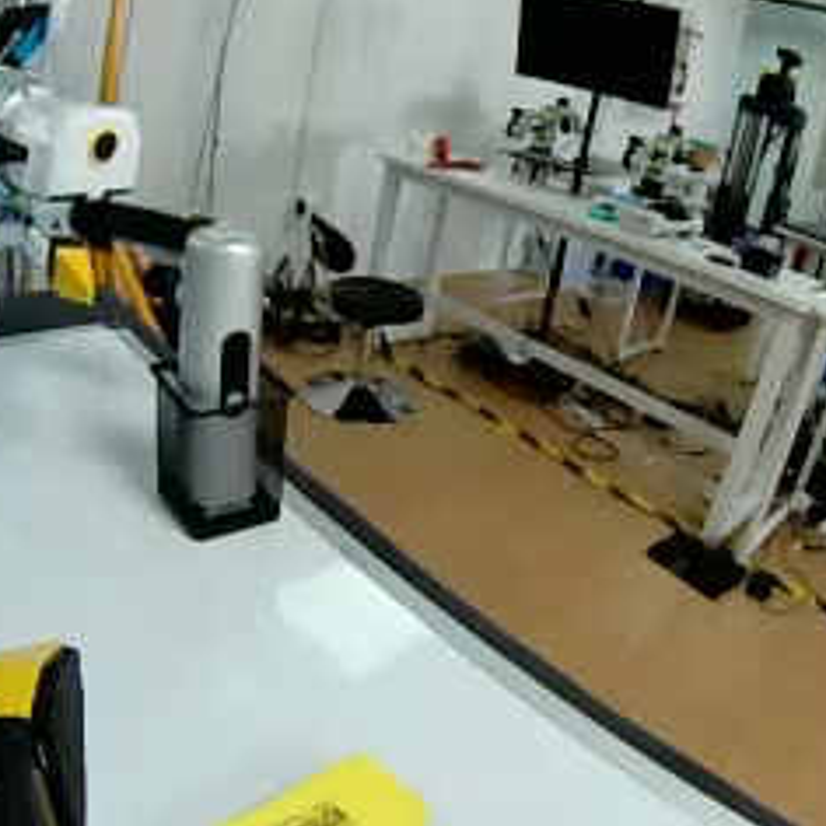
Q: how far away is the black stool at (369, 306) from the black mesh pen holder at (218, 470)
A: ~172.3 centimetres
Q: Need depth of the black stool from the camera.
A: ~213.6 centimetres
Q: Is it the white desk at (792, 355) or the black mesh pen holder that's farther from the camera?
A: the white desk
